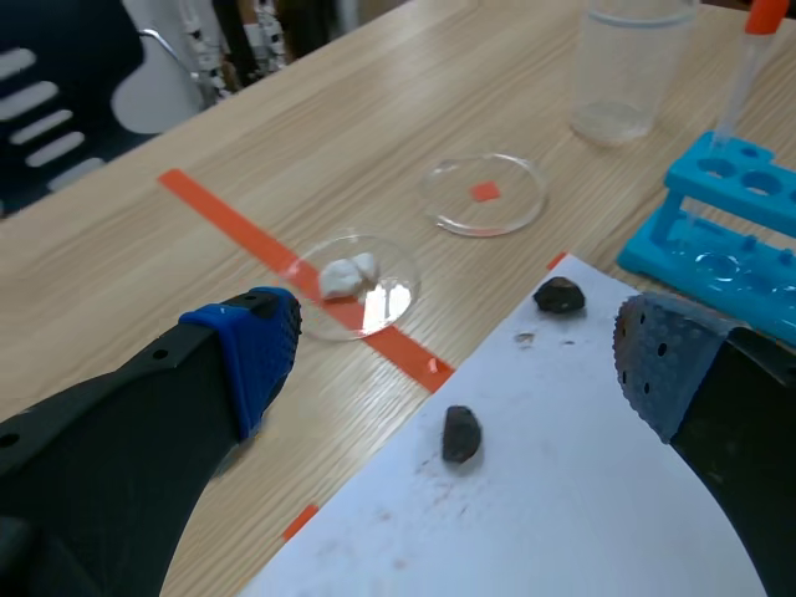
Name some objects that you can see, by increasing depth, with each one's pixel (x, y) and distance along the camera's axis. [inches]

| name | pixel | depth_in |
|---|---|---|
| plastic pipette | [764, 20] | 8.1 |
| white paper sheet | [569, 491] | 9.0 |
| dark rock | [462, 438] | 9.2 |
| orange tape strip | [310, 511] | 9.2 |
| orange tape strip | [429, 371] | 10.9 |
| blue test tube rack | [748, 279] | 10.9 |
| dark rock | [559, 295] | 11.0 |
| clear petri dish | [379, 305] | 12.2 |
| white stone | [338, 279] | 12.3 |
| white stone | [365, 263] | 12.6 |
| clear plastic cup | [629, 52] | 13.4 |
| clear petri dish | [489, 194] | 14.4 |
| black chair | [71, 57] | 33.6 |

